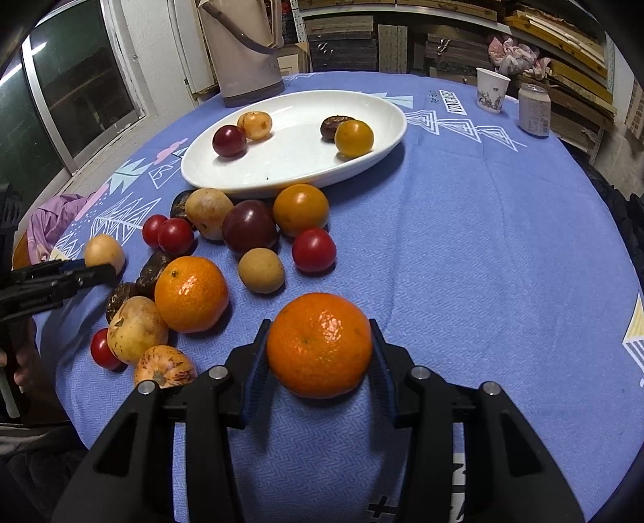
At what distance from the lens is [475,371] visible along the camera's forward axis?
0.104m

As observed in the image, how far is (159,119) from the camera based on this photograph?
1.061 metres

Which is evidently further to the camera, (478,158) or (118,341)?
(478,158)

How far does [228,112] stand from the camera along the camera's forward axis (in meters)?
0.454

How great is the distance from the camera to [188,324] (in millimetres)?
122

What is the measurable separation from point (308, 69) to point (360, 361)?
1561 millimetres

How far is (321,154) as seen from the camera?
235 millimetres

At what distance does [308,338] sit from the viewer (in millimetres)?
90

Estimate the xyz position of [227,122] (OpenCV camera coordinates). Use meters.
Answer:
(-0.131, -0.206, 0.296)

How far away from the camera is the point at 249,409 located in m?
0.068

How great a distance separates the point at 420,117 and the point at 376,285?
0.296 m

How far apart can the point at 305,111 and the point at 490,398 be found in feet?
1.249

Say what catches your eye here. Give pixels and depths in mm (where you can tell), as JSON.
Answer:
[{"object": "beige thermos jug", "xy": [246, 48]}, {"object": "white oval plate", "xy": [298, 161], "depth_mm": 233}, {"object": "paper cup", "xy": [492, 89], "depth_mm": 283}, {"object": "purple cloth", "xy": [52, 217]}, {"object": "can", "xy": [534, 110]}, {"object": "orange mandarin", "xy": [319, 344], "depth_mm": 89}]

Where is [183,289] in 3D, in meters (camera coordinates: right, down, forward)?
(-0.072, 0.013, 0.118)

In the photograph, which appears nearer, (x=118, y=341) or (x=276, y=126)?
(x=118, y=341)

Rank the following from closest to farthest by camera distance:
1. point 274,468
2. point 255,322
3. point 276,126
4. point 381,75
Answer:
point 274,468
point 255,322
point 276,126
point 381,75

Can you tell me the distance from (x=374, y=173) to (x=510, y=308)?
0.531 ft

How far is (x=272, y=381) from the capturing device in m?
0.120
